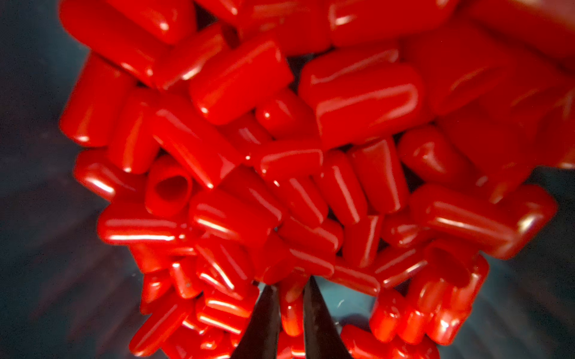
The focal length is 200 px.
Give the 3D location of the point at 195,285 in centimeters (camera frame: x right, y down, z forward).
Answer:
(-3.9, 4.3, 8.5)

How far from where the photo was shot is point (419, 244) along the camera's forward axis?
71 mm

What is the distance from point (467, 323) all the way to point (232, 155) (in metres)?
0.117

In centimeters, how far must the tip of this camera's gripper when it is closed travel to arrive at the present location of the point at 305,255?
3.3

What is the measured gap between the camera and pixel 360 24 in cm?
4.1

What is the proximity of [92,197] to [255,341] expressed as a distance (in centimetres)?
6.9

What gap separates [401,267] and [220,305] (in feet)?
0.248

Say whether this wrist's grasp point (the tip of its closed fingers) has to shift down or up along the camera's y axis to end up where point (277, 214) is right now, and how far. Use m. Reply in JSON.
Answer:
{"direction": "up", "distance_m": 0.039}

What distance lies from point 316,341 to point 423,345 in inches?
2.82

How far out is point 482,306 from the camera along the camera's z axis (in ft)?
0.264

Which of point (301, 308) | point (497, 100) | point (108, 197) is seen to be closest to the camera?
point (497, 100)

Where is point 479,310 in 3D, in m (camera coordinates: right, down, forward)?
(0.077, 0.052, 0.082)

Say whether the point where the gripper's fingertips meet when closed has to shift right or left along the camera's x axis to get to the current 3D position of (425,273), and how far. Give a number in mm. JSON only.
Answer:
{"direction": "right", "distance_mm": 52}

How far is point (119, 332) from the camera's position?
0.081 meters

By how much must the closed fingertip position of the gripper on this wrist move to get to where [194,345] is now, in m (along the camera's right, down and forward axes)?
(-0.046, 0.026, 0.002)

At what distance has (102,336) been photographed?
0.075m

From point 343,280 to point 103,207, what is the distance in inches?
3.57

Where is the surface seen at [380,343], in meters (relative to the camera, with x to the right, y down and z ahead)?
(0.046, 0.080, 0.102)

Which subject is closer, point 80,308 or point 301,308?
point 80,308

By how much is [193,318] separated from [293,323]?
0.047m

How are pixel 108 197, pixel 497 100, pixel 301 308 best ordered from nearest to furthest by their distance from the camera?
pixel 497 100, pixel 108 197, pixel 301 308

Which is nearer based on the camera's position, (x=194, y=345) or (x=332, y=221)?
(x=332, y=221)

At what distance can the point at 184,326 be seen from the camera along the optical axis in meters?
0.096

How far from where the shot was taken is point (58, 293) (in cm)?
6.0

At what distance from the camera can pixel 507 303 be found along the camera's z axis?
0.072 metres

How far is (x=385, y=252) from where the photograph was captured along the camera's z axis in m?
0.078
